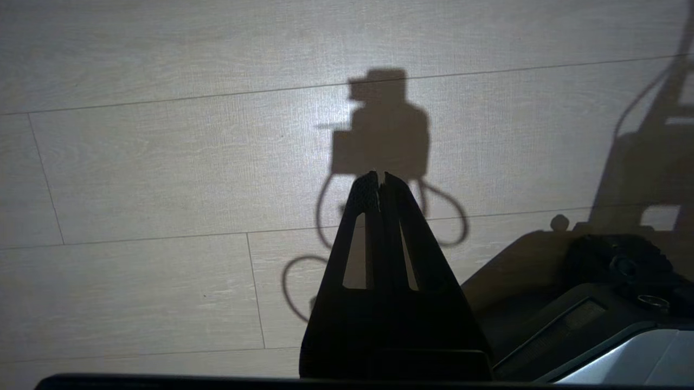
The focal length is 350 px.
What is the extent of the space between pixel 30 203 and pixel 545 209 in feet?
2.461

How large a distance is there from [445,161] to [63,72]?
0.533 meters

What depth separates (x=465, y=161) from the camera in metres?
0.484

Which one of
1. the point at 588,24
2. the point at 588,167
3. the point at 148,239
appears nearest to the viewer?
the point at 588,24

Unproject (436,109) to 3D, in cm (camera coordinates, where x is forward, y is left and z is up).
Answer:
(47.0, -11.8, 12.1)

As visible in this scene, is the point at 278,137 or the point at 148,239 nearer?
the point at 278,137

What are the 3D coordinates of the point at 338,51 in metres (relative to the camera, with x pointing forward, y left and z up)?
(0.457, 0.013, 0.193)

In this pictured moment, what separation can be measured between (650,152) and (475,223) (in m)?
0.251

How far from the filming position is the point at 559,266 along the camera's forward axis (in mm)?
513

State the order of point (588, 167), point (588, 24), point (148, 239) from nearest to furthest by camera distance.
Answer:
point (588, 24)
point (588, 167)
point (148, 239)

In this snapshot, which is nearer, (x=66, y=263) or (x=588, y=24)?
(x=588, y=24)

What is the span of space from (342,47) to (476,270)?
364 millimetres

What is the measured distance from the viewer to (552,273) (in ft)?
1.689

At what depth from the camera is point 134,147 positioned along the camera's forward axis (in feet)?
1.616

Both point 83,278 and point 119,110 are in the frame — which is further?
point 83,278

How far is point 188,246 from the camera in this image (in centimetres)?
52.2

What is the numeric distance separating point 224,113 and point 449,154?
311mm

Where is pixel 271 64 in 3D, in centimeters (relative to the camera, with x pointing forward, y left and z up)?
(46.3, 10.0, 17.8)

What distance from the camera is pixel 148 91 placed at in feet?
1.558

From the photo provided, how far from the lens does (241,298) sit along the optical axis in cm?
53.8

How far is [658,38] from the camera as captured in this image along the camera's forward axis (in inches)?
17.43

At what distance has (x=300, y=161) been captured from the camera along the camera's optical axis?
489 millimetres

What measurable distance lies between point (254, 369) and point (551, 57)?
626mm
